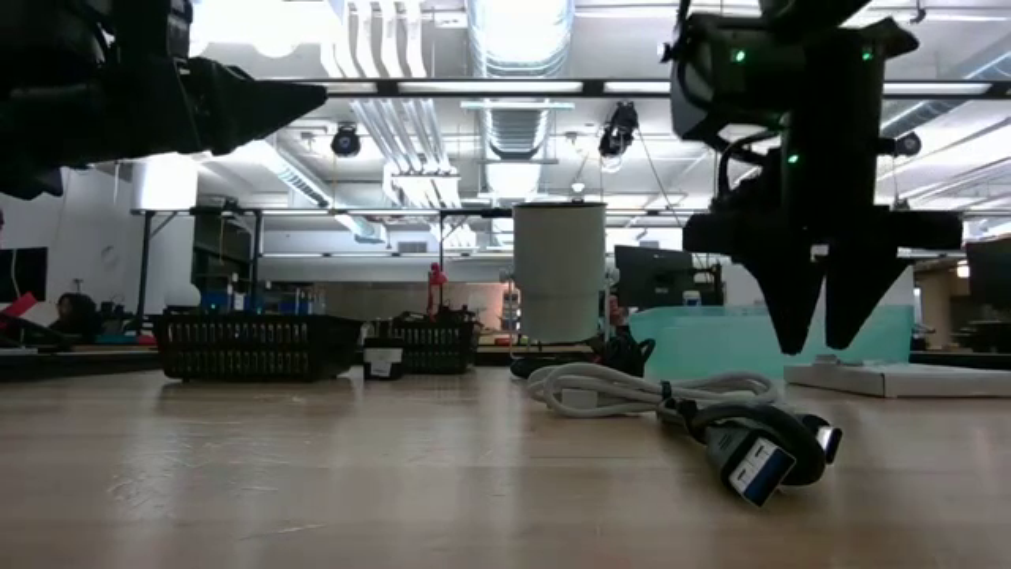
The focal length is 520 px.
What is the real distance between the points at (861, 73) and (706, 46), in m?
0.100
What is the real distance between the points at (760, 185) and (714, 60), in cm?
10.8
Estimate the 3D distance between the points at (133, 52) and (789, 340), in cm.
48.8
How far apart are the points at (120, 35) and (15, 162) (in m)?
0.112
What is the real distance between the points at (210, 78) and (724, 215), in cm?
34.2
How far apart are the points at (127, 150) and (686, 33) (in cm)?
39.3
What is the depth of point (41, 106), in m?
0.348
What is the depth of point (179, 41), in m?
0.382
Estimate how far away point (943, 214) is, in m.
0.344
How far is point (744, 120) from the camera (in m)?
0.325
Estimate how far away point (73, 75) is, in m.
0.378
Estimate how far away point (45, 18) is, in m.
0.360
